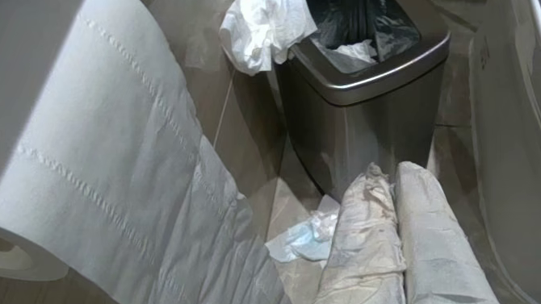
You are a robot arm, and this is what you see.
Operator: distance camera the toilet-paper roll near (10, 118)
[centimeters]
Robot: It's roughly 16.3 centimeters from the lens.
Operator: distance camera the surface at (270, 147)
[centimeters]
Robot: It's roughly 80.4 centimeters from the lens.
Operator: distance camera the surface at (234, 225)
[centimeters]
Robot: It's roughly 30.9 centimeters from the lens.
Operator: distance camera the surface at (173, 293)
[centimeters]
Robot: It's roughly 24.9 centimeters from the lens.
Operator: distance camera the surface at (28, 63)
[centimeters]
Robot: It's roughly 17.2 centimeters from the lens.
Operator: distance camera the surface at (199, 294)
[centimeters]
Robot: It's roughly 27.8 centimeters from the lens.
